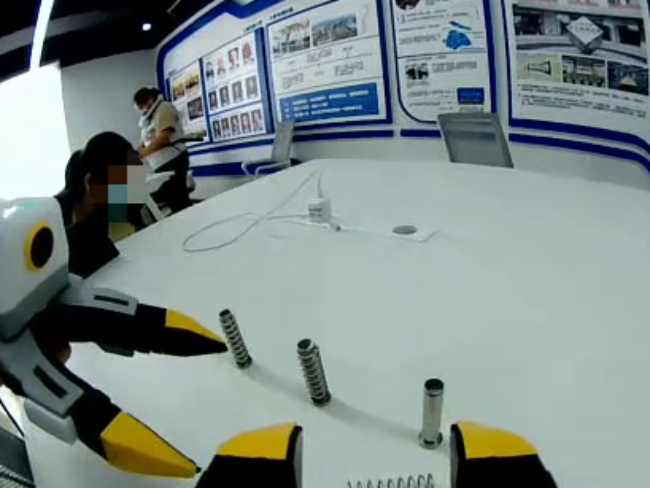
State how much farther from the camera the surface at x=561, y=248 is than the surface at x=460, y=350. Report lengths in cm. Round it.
13
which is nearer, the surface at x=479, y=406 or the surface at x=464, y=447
surface at x=464, y=447
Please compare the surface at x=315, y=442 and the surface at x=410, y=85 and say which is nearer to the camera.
surface at x=315, y=442
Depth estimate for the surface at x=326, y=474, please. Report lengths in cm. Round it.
18
